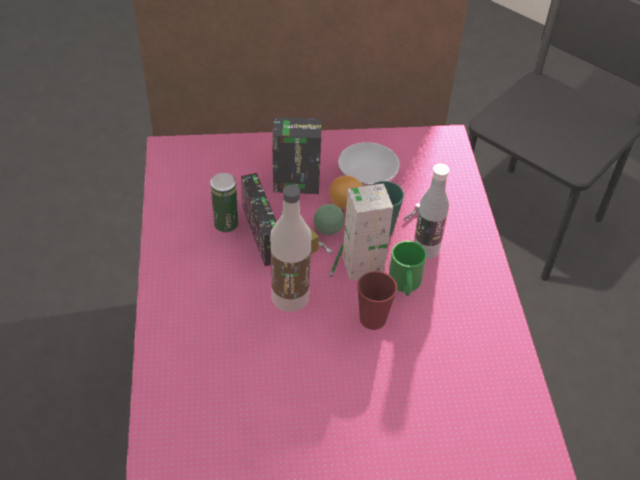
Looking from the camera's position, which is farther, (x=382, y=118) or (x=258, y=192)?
(x=382, y=118)

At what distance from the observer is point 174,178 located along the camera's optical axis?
1934mm

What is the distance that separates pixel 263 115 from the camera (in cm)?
224.0

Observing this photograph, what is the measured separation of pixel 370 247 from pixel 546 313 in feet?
4.335

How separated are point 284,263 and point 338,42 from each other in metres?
0.745

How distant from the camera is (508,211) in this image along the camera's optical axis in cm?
312.1

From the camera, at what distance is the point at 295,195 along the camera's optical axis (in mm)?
1484

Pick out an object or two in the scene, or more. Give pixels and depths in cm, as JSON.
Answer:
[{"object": "bottle", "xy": [433, 213], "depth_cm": 169.4}, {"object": "can", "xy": [224, 202], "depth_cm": 175.3}]

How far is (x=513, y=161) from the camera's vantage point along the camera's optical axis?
3.218m

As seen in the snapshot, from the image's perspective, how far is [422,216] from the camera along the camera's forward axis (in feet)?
5.633

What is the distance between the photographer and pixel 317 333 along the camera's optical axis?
1656 mm

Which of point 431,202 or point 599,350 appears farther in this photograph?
point 599,350

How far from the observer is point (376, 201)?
5.306 feet

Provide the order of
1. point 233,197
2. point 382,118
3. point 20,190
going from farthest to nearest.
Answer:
point 20,190, point 382,118, point 233,197

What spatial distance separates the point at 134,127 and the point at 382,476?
2.257 metres

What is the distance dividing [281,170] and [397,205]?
0.282m

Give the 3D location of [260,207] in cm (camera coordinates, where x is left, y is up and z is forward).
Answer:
(12.3, 6.7, 174.6)

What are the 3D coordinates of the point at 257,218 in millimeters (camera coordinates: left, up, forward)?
(127, 44, 1726)
